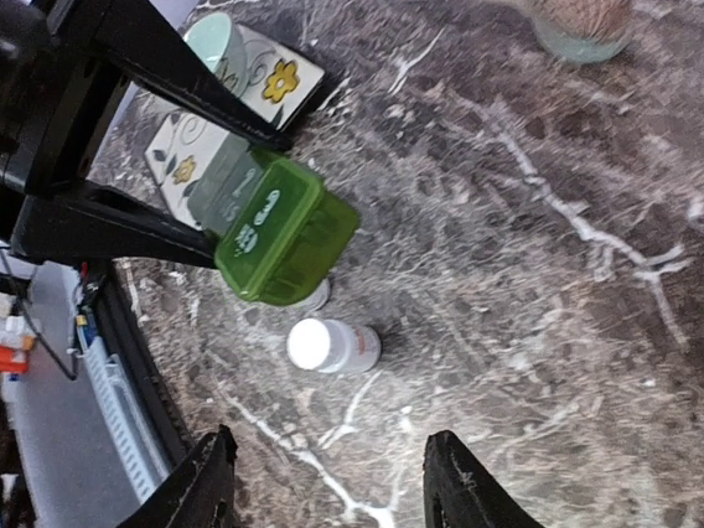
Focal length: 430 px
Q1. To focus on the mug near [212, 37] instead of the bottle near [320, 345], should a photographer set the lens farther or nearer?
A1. farther

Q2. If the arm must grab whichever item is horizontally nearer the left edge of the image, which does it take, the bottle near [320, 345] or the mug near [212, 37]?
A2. the mug

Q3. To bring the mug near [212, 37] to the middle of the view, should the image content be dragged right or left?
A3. right

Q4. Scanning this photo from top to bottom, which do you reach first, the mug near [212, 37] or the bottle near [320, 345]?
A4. the mug

